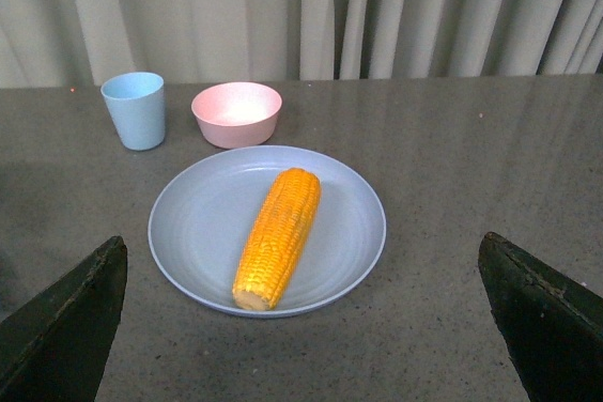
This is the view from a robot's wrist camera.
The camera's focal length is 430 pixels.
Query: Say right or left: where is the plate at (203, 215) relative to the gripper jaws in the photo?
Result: Left
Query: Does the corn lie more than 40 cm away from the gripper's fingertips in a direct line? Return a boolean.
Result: False
